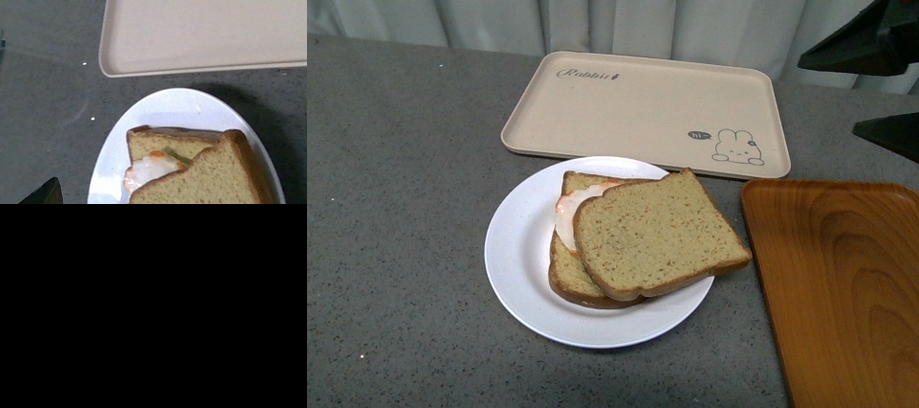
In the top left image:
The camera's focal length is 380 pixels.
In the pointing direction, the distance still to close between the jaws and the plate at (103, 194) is 21.1 cm.
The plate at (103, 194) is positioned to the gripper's left.
